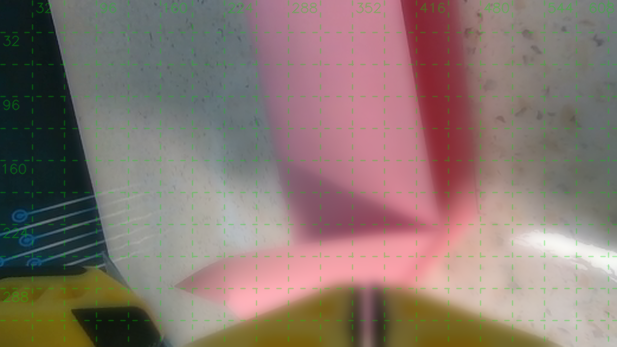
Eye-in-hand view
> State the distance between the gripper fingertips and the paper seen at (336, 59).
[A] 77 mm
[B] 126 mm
A
